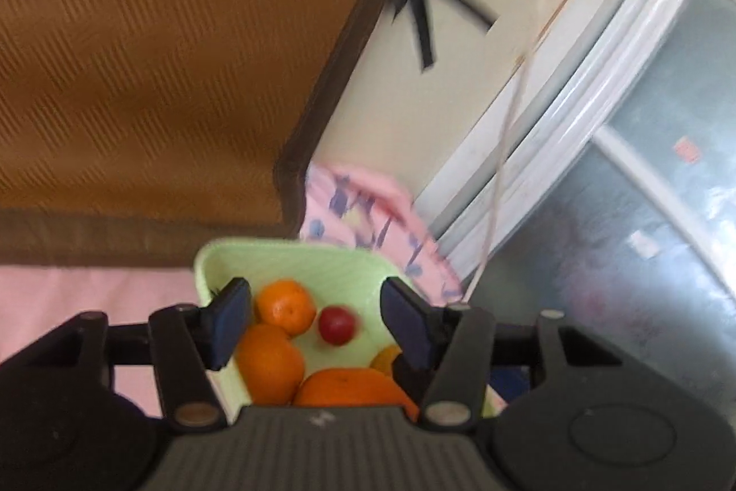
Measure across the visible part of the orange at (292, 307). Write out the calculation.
True size ≈ 3.8 cm
Edges: (259, 292), (314, 318)
Size in pixels = √((314 - 259)² + (318 - 292)²) = 61 px
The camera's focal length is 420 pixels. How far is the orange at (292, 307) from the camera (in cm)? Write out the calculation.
Depth = focal length · true size / size in pixels = 420 · 3.8 / 61 = 26.2 cm
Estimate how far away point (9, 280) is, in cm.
18.9
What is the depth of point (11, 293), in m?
0.18
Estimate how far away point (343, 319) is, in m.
0.27
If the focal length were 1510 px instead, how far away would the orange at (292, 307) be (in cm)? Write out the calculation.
Depth = focal length · true size / size in pixels = 1510 · 3.8 / 61 = 94.1 cm
